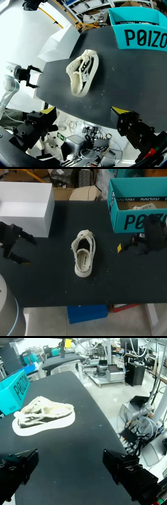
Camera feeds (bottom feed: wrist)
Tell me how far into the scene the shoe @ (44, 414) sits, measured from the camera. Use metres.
0.251 m
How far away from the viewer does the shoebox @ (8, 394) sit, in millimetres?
324 mm
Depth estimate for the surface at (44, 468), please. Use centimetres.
22.2 cm
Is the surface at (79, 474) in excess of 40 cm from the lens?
No
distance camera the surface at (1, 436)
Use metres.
0.302 m
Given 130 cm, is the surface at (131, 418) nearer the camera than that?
Yes
